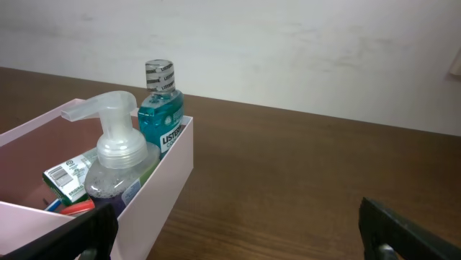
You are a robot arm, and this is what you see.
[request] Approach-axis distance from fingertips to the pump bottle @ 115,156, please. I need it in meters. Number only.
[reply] 0.100
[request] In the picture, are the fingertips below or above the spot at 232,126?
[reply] Below.
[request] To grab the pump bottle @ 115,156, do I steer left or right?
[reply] left
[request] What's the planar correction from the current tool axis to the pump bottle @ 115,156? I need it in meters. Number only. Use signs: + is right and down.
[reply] -0.098, 0.033
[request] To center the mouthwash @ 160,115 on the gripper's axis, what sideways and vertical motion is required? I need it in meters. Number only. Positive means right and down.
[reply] -0.078, 0.025
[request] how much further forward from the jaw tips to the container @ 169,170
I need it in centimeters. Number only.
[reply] 15.0
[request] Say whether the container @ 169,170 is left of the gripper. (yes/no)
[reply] Yes.
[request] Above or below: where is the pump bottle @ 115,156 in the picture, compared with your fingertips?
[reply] Above.
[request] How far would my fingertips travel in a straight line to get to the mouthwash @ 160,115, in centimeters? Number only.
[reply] 19.4
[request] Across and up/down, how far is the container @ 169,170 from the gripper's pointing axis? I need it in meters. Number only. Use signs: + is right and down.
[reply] -0.068, 0.081
